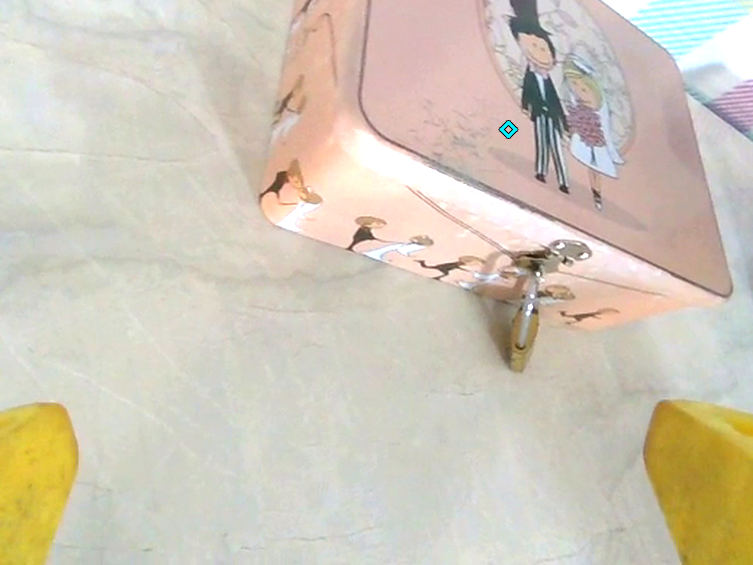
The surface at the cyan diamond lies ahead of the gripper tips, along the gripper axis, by 16.6 cm.
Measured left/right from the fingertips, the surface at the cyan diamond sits 6.5 cm to the right.
